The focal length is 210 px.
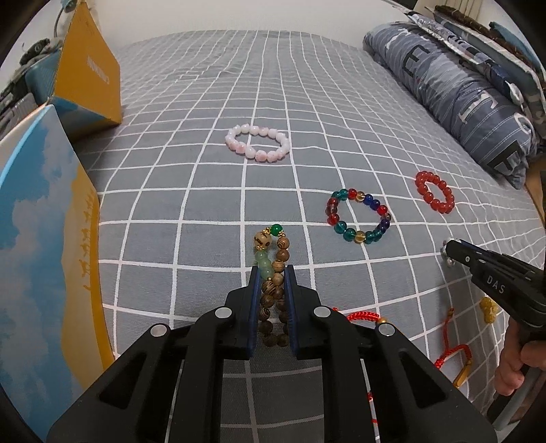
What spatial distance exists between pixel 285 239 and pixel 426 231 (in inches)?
6.66

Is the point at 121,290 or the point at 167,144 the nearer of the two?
the point at 121,290

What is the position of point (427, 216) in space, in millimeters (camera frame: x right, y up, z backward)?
(185, 8, -197)

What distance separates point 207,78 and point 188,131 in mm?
256

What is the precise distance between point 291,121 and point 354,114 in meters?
0.15

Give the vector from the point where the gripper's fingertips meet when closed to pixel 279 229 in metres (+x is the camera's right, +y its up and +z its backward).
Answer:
(0.005, 0.031, -0.006)

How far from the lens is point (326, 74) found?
491 millimetres

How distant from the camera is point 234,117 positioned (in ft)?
0.87

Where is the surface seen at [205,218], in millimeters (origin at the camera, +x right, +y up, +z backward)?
(-53, 3, -161)

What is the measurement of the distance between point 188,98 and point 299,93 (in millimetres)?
212

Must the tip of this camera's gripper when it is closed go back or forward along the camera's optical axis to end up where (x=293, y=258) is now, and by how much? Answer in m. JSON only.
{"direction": "forward", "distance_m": 0.021}

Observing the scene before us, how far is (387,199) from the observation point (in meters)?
0.20

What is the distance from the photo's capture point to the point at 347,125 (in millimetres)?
291

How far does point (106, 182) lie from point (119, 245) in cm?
8.8

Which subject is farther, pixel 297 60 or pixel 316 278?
pixel 297 60

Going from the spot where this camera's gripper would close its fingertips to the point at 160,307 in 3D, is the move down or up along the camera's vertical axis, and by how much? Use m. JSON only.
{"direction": "down", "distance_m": 0.023}

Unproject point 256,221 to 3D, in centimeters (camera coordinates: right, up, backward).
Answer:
(-1.1, 0.2, -16.6)

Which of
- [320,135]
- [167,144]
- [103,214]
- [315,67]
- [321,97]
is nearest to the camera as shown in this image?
[103,214]

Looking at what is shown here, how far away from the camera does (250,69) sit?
43.4cm

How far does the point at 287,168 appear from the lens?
20.7cm

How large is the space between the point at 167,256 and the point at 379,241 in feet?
0.58

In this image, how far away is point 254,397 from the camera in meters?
0.10

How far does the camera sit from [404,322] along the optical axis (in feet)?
0.43

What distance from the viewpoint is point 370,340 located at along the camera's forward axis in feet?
0.20

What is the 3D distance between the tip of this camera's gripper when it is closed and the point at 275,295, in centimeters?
1.9

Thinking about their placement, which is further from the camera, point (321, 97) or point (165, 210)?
point (321, 97)

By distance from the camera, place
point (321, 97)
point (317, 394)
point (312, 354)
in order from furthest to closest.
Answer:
point (321, 97)
point (317, 394)
point (312, 354)
